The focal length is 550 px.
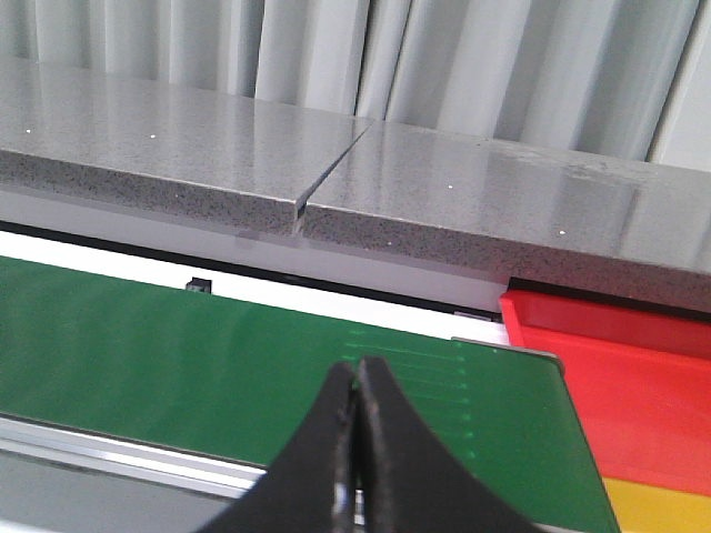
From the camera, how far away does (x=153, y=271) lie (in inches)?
22.48

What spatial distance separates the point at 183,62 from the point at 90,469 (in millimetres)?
1048

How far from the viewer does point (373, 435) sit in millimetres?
83

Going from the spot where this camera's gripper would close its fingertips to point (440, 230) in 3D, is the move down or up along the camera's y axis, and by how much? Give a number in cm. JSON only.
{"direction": "up", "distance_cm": 5.4}

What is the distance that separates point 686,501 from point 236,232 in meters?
0.438

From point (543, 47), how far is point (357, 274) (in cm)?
75.3

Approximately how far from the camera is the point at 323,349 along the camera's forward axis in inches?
13.90

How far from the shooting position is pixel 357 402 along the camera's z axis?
0.093 m

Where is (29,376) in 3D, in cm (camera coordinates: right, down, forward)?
(-17.0, 6.5, 29.2)

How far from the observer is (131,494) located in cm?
27.2

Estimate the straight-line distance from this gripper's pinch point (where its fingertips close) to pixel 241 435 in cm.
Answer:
17.8

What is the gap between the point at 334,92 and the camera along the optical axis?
1130mm

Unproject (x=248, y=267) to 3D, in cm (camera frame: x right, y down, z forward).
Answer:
(-11.3, 1.5, 59.3)

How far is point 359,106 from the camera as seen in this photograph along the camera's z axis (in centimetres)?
115.0

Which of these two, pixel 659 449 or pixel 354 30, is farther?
pixel 354 30

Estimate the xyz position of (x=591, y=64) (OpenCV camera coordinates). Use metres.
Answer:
(0.454, -0.358, 1.046)

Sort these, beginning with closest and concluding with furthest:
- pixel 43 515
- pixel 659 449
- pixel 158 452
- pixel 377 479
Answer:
pixel 377 479 → pixel 158 452 → pixel 43 515 → pixel 659 449

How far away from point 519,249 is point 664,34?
0.749 metres

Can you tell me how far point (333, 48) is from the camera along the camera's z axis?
109.9cm

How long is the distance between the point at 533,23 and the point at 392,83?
28.9cm

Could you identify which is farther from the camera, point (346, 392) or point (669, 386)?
point (669, 386)

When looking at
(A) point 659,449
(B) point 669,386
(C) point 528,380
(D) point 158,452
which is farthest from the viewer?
(B) point 669,386

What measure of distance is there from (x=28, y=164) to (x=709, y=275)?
0.675m

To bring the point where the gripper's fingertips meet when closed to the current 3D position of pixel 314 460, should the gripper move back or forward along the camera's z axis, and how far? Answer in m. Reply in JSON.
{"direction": "back", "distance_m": 0.040}

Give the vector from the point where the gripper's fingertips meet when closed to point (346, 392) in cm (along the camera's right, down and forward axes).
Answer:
(-0.4, -0.7, -2.0)

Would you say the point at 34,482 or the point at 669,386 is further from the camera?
the point at 669,386

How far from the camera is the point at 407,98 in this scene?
1129 millimetres
